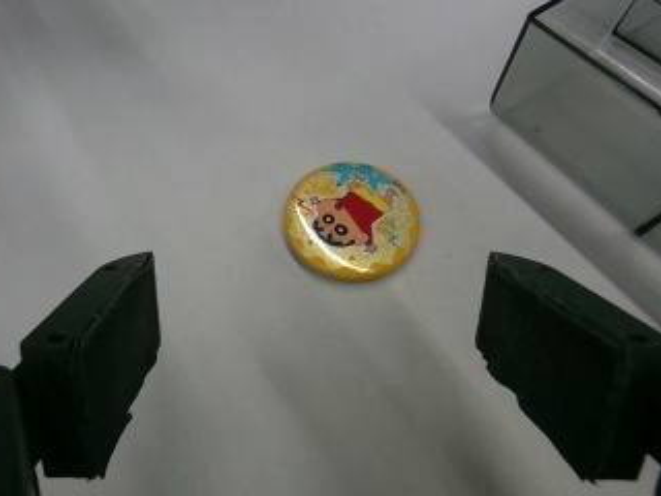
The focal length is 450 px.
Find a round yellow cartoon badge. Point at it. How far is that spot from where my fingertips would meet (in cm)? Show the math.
Where the fingertips would meet: pixel (313, 274), depth ≈ 11.2 cm
Round yellow cartoon badge: pixel (350, 209), depth ≈ 14.6 cm
Forward = object depth - fingertip depth = 14.6 - 11.2 = 3.4 cm
Right of the fingertips ≈ 1.5 cm
Down from the fingertips ≈ -1.9 cm
Total distance = sqrt(forward^2 + right^2 + down^2) = sqrt(3.4^2 + 1.5^2 + (-1.9)^2) = 4.2 cm
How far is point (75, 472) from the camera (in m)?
0.066
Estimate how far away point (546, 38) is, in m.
0.122
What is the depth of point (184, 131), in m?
0.175
